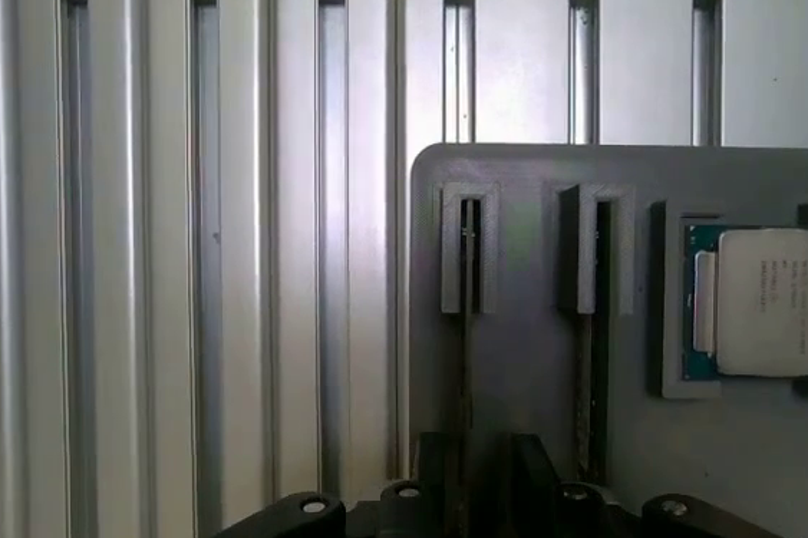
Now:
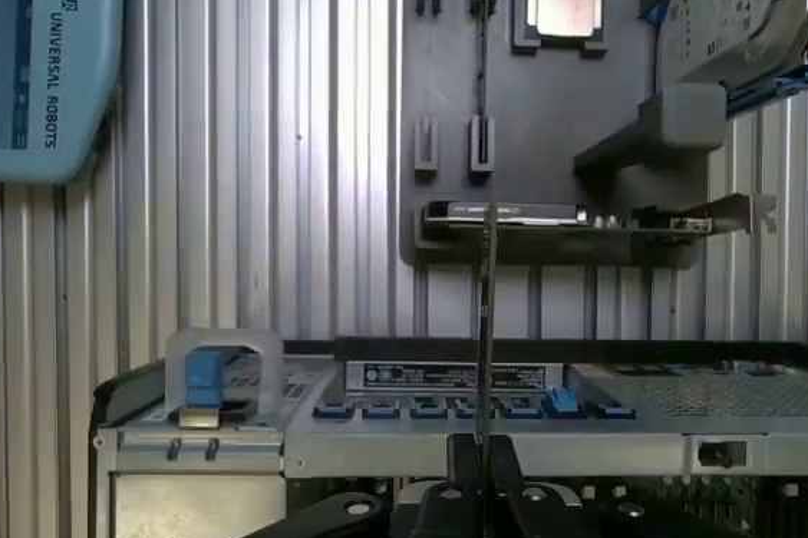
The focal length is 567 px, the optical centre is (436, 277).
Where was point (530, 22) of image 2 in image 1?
[699, 344]
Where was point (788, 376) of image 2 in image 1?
out of view
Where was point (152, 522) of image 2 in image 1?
out of view
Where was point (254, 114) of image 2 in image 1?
[109, 513]
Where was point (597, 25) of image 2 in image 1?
out of view
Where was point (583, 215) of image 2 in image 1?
out of view
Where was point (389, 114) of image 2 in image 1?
hidden
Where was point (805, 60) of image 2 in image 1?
out of view
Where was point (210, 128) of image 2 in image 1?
out of view
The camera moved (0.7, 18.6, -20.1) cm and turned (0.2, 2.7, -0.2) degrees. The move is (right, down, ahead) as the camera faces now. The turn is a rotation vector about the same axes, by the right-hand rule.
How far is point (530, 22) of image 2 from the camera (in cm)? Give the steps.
Match in image 1: (699, 344)
Lens distortion: small
Corrected for the turn = (699, 344) rotated by (-0.2, -2.7, 0.2) degrees = (667, 345)
Disparity in y = 345 - 22 = 323 px
Pixels from centre = 345 - 277 = 68 px
Depth = (focal length × move down - pixels from centre × move ahead) / disparity = (567 × 18.6 - 68 × (-20.1)) / 323 = (10546.2 - (-1366.8)) / 323 = 11913 / 323 = 36.9 cm
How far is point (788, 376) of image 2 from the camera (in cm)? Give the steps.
Match in image 1: out of view, so can't triangulate
Depth by eye ≈ 34.4 cm
